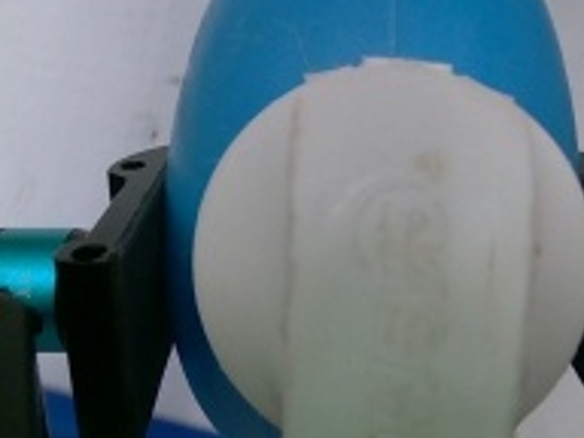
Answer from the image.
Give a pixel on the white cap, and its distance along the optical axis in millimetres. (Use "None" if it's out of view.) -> (393, 302), 56 mm
